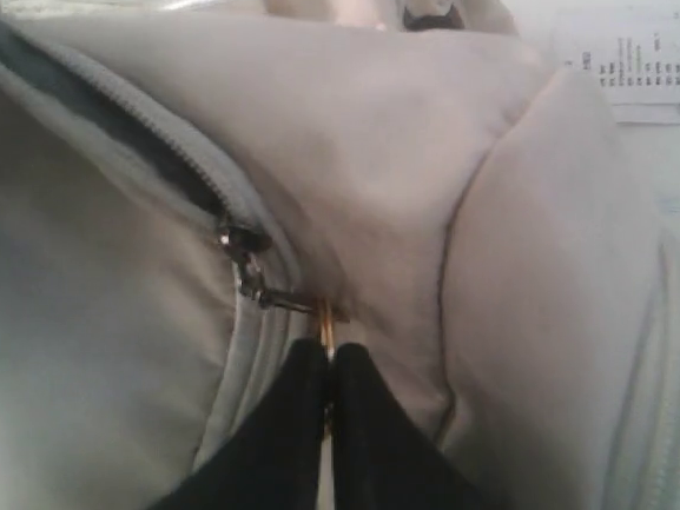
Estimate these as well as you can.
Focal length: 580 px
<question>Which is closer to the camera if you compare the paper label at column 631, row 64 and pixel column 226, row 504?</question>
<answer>pixel column 226, row 504</answer>
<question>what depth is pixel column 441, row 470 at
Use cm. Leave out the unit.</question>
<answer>8</answer>
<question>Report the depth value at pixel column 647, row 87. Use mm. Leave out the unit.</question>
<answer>308</answer>
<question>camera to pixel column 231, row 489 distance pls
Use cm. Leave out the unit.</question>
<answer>7</answer>
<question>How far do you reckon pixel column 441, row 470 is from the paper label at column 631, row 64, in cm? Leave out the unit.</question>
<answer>30</answer>
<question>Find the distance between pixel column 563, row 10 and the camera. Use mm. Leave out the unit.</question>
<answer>327</answer>
